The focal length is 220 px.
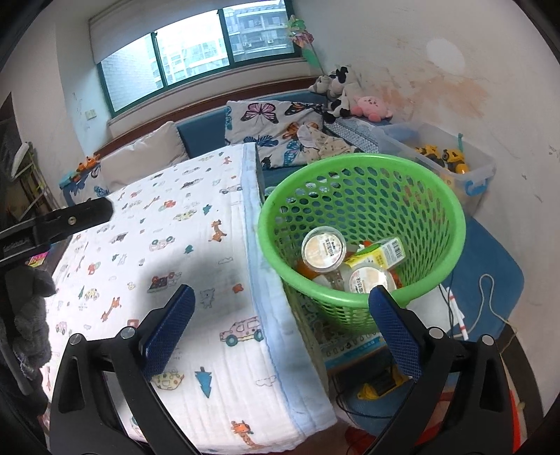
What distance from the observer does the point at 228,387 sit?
0.495ft

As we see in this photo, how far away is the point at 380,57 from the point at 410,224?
104.1cm

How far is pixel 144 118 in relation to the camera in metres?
1.560

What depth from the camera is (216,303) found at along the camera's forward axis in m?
0.224

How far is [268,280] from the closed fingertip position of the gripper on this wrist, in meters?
0.110

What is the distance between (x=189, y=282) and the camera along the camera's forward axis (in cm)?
25.3

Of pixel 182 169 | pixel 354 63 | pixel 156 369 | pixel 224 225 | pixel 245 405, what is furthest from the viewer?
pixel 354 63

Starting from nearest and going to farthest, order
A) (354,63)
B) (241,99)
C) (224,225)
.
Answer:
1. (224,225)
2. (354,63)
3. (241,99)

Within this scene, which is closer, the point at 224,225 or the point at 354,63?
the point at 224,225

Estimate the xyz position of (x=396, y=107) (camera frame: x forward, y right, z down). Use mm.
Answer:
(882, 598, -617)

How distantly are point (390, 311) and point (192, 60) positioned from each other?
2351 mm

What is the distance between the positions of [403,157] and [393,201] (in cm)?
39.6

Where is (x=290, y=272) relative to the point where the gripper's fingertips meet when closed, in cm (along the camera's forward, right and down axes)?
(8.2, 0.7, 1.0)

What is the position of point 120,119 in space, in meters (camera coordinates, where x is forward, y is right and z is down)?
(1.484, -1.591, -1.044)

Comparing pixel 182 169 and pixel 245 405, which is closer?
pixel 245 405

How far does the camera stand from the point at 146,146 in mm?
1052

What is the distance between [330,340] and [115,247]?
48.2 centimetres

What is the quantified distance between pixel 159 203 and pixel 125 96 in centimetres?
211.5

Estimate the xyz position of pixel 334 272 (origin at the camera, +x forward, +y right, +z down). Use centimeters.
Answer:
(30.9, 7.8, 6.9)

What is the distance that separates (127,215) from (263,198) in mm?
353

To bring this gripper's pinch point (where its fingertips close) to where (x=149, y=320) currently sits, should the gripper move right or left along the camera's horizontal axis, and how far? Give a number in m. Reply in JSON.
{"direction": "left", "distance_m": 0.058}

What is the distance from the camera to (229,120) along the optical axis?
115.5 cm

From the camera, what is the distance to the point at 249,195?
38.1cm

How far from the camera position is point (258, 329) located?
0.633 ft

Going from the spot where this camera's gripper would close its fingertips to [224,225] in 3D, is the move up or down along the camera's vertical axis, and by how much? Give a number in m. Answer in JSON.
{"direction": "up", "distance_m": 0.037}

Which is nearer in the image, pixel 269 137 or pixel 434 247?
pixel 434 247

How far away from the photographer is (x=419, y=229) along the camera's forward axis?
312mm
